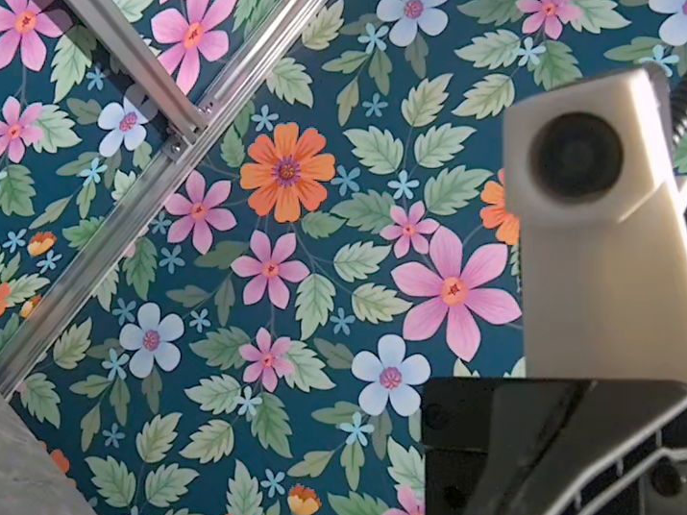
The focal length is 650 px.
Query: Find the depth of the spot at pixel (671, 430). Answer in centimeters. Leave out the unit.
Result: 15.9
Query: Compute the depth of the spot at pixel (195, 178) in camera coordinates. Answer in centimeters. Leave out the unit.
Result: 83.4
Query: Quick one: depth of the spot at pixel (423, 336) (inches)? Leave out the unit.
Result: 29.5
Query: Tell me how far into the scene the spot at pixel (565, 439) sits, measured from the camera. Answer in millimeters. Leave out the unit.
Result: 146
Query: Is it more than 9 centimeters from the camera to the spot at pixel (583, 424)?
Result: yes
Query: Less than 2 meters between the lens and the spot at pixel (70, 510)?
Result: yes
